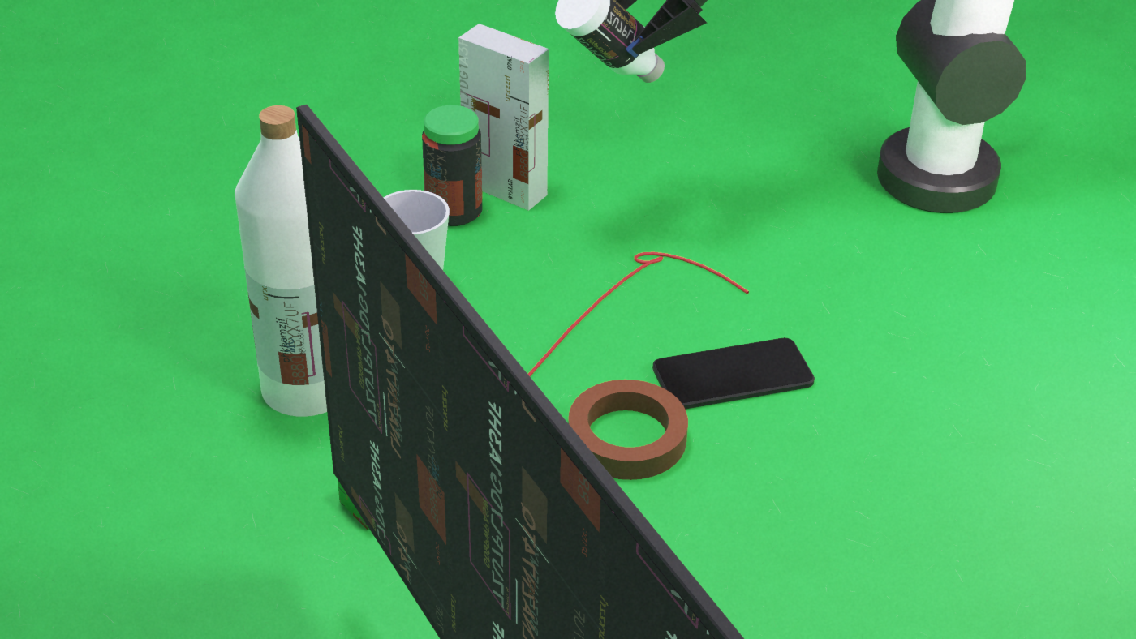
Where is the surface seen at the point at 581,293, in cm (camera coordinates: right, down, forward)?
(1.4, -2.7, 175.2)

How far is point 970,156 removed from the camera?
1864 mm

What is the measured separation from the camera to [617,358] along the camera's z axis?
167.4 cm

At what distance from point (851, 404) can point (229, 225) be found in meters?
0.702

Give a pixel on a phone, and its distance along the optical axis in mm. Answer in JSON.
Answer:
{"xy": [734, 372], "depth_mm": 1647}

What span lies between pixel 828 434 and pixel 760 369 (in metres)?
0.101

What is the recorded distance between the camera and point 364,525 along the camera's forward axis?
58.59 inches

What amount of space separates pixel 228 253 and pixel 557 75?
0.512m

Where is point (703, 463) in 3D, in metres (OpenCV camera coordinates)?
(0.126, 0.134, 1.560)

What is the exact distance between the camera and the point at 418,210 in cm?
172.6

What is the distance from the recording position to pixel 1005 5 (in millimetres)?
1745

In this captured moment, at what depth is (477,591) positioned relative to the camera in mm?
1113

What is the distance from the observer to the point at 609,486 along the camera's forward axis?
86.6 cm

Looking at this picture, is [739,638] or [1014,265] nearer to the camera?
[739,638]

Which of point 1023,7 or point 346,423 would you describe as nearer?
point 346,423

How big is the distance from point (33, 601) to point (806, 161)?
0.994 m

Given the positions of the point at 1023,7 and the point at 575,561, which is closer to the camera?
the point at 575,561

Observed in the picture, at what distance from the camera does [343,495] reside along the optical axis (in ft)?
4.917
